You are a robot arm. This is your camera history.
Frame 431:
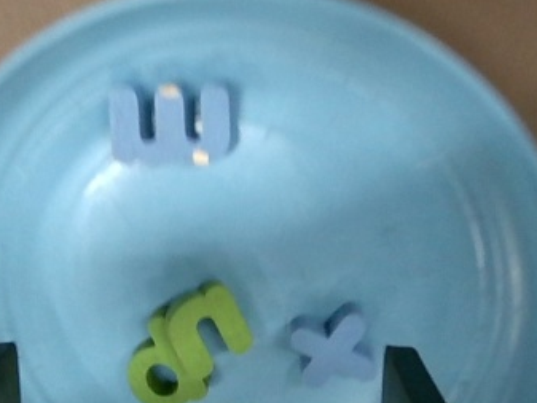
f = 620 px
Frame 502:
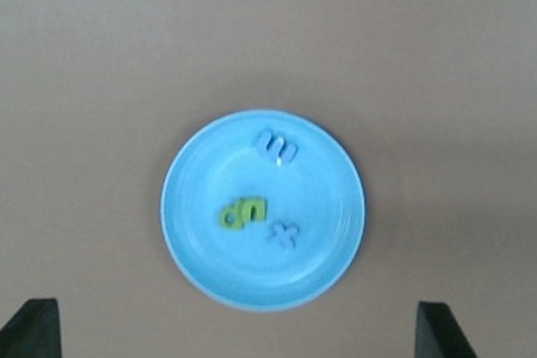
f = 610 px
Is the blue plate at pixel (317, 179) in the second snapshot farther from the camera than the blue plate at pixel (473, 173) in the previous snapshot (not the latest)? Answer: Yes.
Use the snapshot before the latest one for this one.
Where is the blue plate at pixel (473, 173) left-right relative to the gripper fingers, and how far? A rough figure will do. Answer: 79 millimeters right.
